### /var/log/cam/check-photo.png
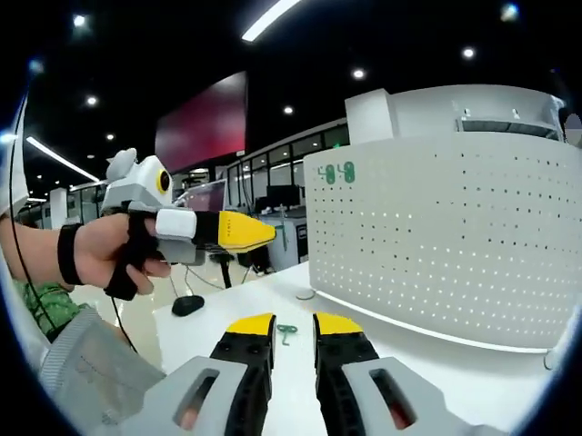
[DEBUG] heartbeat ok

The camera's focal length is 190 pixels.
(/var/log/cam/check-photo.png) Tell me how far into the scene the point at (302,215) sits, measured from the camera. about 98.2 inches
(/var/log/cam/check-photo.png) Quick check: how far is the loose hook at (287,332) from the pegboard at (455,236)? about 14.2 inches
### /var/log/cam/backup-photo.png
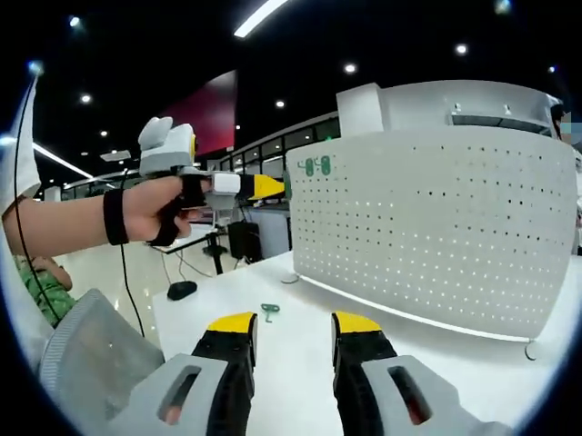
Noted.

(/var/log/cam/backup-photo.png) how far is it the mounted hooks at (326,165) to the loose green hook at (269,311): about 14.0 inches
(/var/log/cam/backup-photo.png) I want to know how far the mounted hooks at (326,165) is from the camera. about 16.6 inches
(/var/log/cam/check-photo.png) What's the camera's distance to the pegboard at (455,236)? about 8.9 inches
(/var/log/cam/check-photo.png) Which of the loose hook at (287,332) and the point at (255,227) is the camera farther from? the loose hook at (287,332)
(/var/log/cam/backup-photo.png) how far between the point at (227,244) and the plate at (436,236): about 142.8 inches
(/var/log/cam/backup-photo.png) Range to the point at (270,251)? about 105.4 inches
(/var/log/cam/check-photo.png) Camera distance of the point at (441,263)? about 9.8 inches
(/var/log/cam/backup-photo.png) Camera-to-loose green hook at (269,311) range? about 15.9 inches
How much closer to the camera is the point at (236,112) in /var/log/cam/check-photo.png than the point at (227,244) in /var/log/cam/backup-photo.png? 117.4 inches
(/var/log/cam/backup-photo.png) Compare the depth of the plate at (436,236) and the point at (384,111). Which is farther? the point at (384,111)
